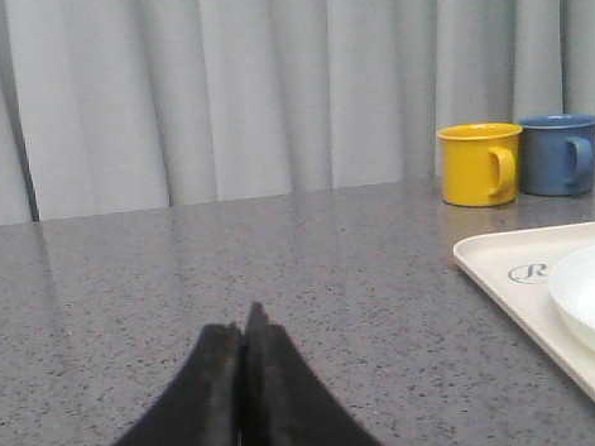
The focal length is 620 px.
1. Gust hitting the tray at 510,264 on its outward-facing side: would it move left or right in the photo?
left
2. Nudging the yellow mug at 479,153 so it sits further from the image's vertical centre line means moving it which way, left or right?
right
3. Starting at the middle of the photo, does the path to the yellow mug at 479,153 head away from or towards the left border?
away from
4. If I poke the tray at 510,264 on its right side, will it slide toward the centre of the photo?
yes
